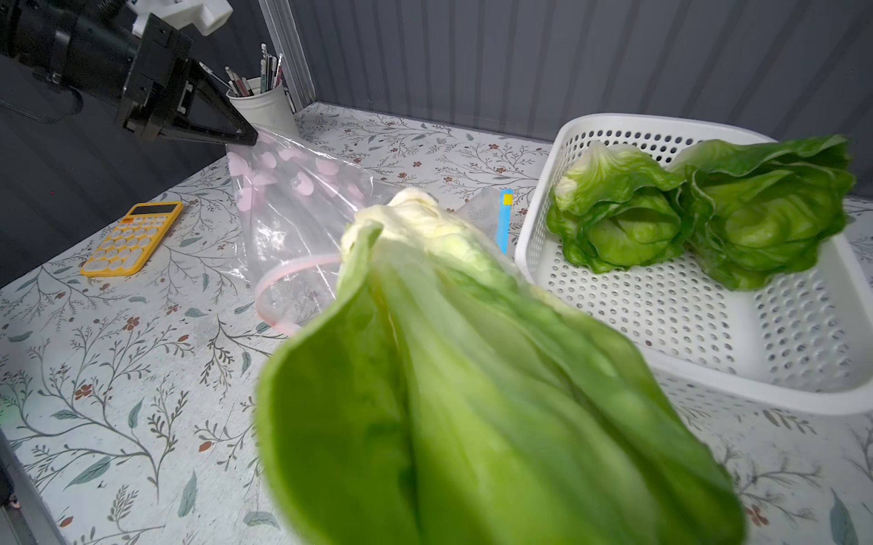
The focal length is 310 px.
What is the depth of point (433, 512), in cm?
6.3
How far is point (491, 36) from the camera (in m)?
0.53
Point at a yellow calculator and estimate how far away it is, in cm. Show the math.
Location: (132, 238)
Edge pixels: (103, 276), (164, 202)
Apparent size = sqrt((164 - 103)^2 + (276 - 202)^2) = 96 px
Actual size ≈ 13.8 cm
Depth = focal length * actual size / apparent size = 310 * 13.8 / 96 = 44.6 cm
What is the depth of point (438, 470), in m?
0.07
